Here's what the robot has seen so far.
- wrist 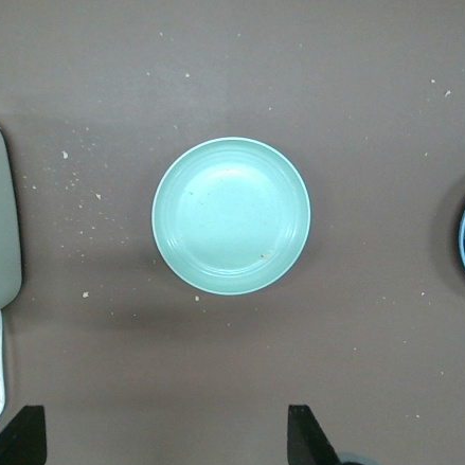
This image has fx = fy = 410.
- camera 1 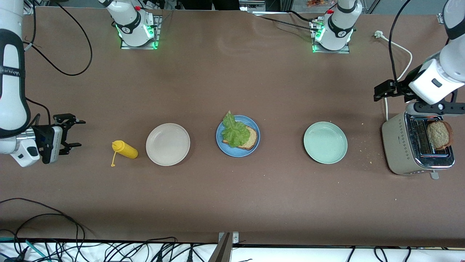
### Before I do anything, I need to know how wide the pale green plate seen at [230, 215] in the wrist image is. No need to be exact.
0.20 m

